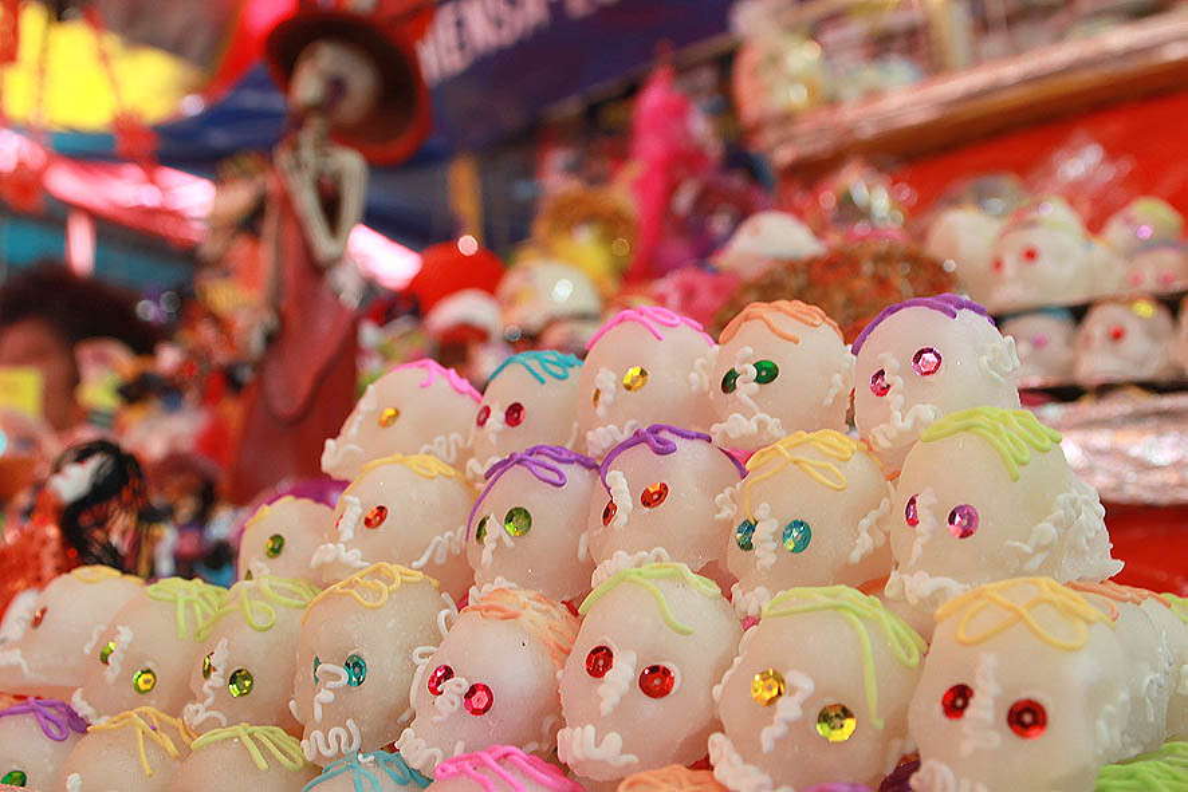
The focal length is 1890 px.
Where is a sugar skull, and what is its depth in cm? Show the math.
Pixel: (991, 509)
Endpoints: (892, 517), (1098, 501)
Size in pixels = √((1098 - 892)² + (517 - 501)²) = 207 px
Physical size ≈ 5.5 cm
Distance = focal length × physical size / size in pixels = 1890 × 5.5 / 207 = 50.2 cm
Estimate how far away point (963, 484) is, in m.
0.499
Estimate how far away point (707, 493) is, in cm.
55.7
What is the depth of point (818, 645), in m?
0.478
